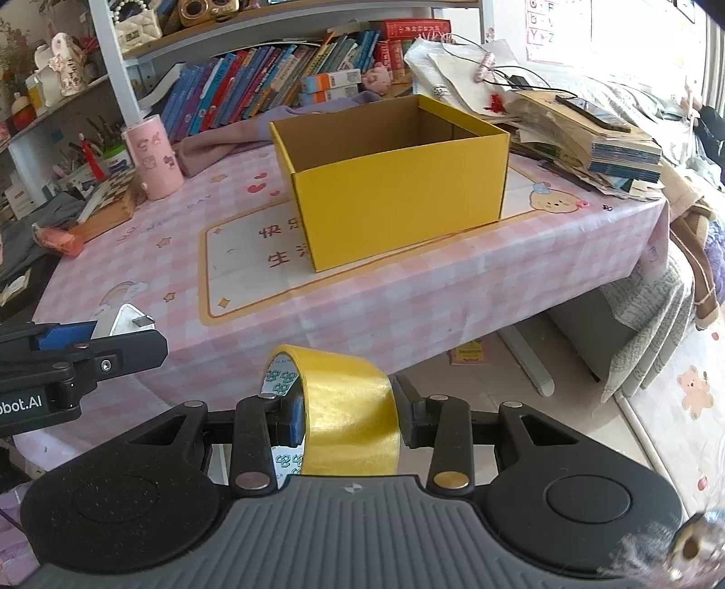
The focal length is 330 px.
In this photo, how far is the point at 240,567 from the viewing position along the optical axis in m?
0.035

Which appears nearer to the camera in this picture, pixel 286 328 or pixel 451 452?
pixel 451 452

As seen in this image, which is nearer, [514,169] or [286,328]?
[286,328]

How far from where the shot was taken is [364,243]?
1.148 feet

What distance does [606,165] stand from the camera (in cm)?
39.5

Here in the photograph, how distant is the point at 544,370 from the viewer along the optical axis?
0.985 m

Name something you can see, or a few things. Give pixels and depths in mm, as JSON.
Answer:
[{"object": "table", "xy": [136, 253], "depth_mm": 452}, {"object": "yellow tape roll", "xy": [349, 426], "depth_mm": 103}]

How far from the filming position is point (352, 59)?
725 millimetres

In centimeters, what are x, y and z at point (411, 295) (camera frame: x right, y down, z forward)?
(6.5, -0.6, 35.5)

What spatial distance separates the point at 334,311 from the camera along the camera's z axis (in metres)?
0.337

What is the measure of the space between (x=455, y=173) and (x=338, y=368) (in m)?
0.278

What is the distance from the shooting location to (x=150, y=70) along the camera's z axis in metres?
0.692

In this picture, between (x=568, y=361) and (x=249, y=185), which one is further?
(x=568, y=361)

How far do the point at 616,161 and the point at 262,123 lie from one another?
69.3cm

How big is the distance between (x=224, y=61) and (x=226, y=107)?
0.412 feet

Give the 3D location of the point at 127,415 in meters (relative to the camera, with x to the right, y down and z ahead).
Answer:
(-0.285, 0.146, 0.347)

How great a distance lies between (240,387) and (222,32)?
2.710 feet

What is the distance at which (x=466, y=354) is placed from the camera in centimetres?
111.2
